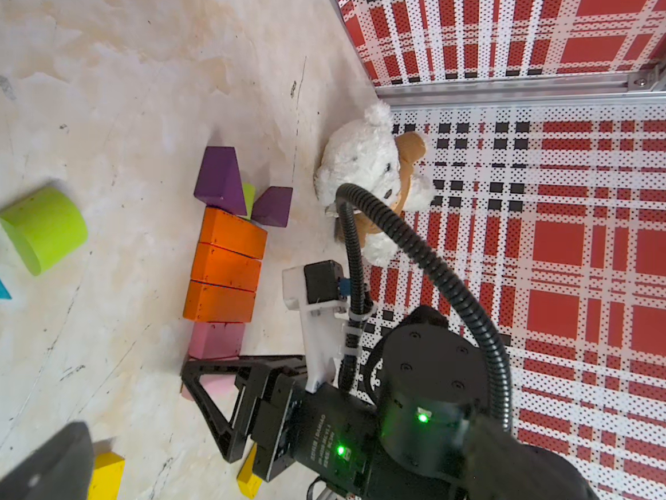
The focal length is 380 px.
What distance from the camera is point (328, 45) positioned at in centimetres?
52.7

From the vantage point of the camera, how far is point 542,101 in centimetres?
76.7

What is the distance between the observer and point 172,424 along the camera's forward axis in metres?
0.314

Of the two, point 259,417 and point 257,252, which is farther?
point 257,252

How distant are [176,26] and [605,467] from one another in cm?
83.1

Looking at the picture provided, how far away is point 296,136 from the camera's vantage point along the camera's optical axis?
46.4 centimetres

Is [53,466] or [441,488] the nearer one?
[53,466]

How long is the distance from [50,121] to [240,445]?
0.747ft

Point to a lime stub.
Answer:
[249, 196]

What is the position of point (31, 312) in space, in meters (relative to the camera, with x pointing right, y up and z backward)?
(-0.163, -0.032, -0.190)

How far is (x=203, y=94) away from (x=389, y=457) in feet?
0.913

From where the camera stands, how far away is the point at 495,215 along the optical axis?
2.555 feet

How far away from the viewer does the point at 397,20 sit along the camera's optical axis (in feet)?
2.094

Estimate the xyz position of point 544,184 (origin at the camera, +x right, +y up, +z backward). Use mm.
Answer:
(374, 115, -759)

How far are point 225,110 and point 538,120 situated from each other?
658mm

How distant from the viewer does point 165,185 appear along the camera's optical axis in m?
0.271

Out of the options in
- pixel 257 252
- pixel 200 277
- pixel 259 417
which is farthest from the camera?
pixel 257 252

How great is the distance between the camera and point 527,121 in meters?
0.777
